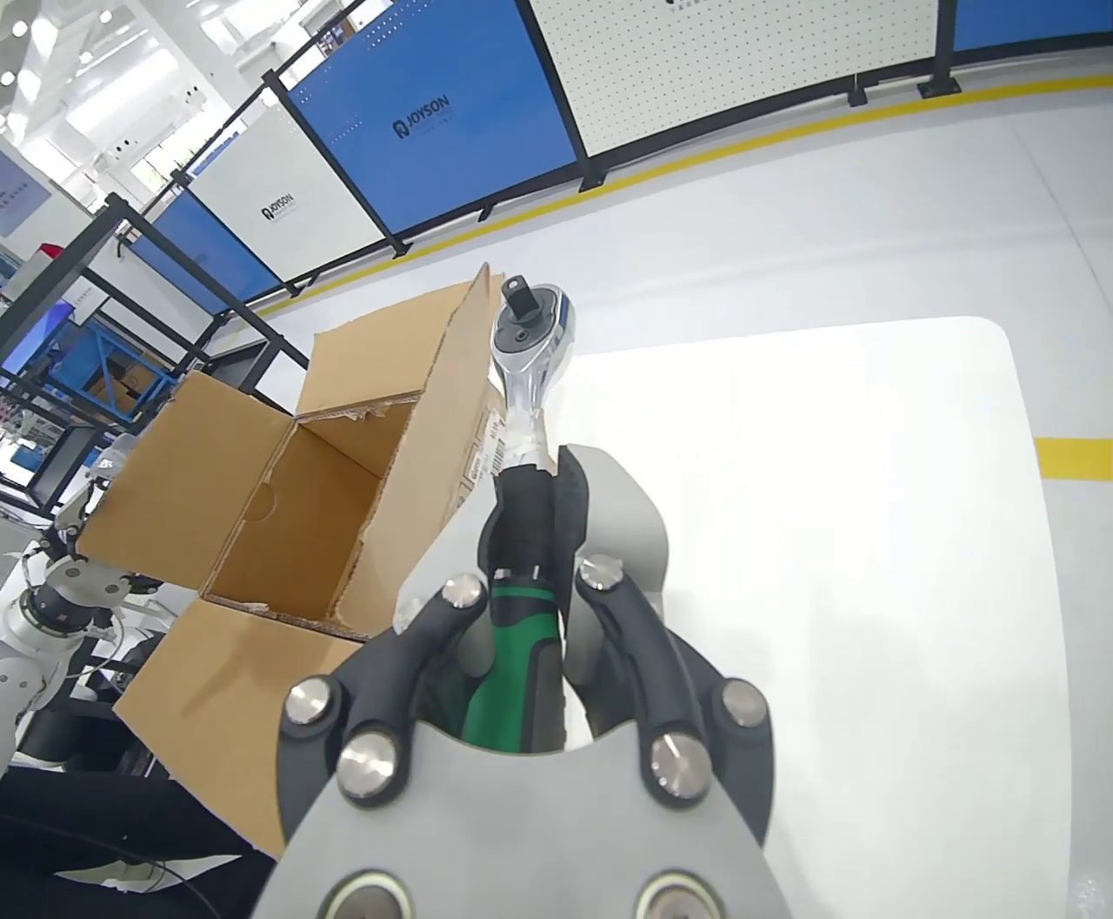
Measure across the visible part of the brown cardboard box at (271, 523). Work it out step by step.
Real size ≈ 44.5 cm
Edges: (150, 748), (390, 307)
Size in pixels = √((390 - 150)² + (748 - 307)²) = 502 px
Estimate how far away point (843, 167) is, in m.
1.45
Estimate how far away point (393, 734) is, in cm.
6.0
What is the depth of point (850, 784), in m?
0.26
